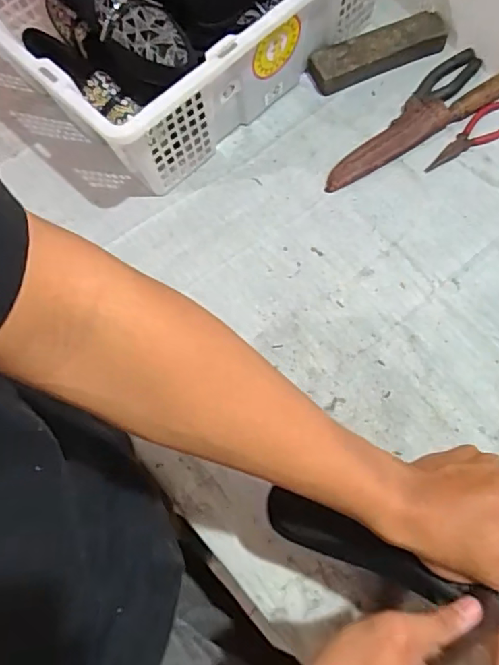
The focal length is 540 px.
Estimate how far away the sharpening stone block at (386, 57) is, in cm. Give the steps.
Edge pixels: (311, 78), (446, 24)
Physical size ~ 20.5 cm
Size in the image = sqrt((446 - 311)**2 + (78 - 24)**2) = 145 px
Depth = focal length * physical size / size in the image = 540 * 20.5 / 145 = 76.3 cm
